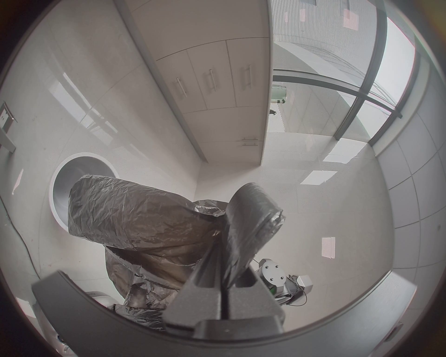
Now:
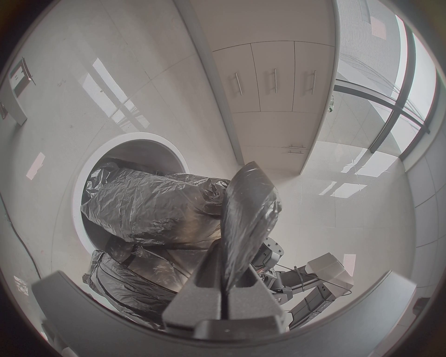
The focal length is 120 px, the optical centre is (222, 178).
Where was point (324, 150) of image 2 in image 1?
[286, 140]
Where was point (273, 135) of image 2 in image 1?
[225, 131]
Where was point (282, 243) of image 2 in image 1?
hidden
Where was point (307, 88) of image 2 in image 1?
[246, 83]
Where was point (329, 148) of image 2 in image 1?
[291, 138]
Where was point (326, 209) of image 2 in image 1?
[288, 197]
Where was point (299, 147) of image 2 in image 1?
[252, 139]
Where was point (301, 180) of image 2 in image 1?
[262, 170]
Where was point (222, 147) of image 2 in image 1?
[178, 146]
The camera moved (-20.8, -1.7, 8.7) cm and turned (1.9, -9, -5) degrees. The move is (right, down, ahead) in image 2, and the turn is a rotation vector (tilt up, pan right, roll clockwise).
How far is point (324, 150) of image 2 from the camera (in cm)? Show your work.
Same point in image 1: (286, 140)
Lens distortion: too large to triangulate
Depth ≈ 129.5 cm
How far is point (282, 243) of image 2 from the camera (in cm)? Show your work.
Same point in image 1: hidden, so can't triangulate
Depth ≈ 97.4 cm
